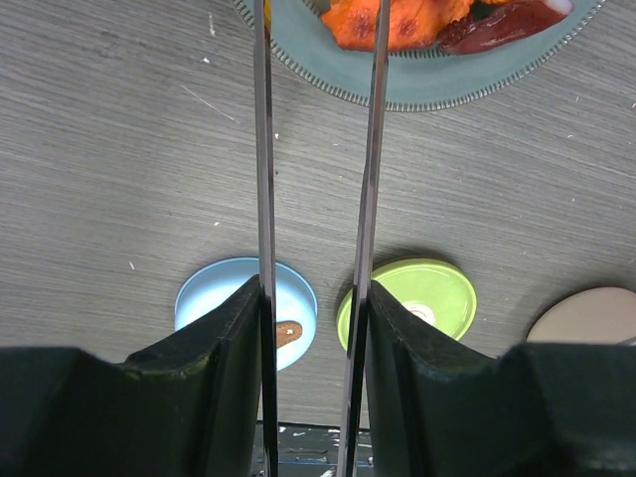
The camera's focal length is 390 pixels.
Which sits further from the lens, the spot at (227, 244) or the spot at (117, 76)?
the spot at (227, 244)
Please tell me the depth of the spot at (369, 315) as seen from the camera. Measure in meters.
~0.118 meters
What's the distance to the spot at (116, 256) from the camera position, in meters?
~0.267 meters
